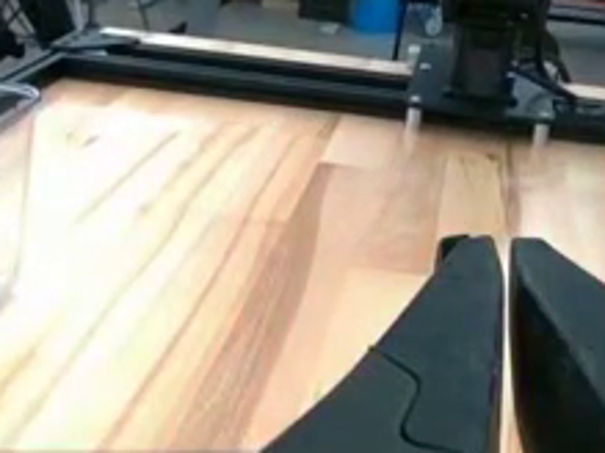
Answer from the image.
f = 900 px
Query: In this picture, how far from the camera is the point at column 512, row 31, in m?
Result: 0.723
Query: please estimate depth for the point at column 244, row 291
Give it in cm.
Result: 48.8
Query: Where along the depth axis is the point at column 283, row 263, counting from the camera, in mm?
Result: 519
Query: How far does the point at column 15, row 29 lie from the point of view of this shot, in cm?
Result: 324.2
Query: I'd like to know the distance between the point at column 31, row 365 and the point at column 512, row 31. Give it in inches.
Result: 18.7
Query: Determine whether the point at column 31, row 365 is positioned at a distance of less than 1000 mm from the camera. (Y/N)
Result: Y
